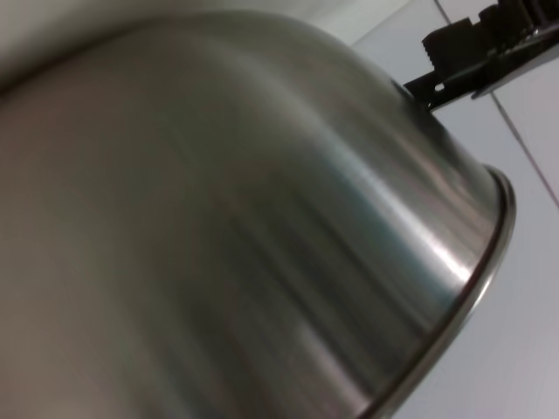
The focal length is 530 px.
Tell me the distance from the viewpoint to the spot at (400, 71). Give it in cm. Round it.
That's 68 cm.
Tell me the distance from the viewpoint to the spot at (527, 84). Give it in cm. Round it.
That's 63 cm.
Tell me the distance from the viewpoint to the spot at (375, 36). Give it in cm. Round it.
That's 68 cm.
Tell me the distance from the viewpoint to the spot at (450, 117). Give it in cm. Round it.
That's 68 cm.
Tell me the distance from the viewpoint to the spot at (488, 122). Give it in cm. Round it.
That's 66 cm.
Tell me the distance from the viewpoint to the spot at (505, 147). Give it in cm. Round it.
That's 66 cm.
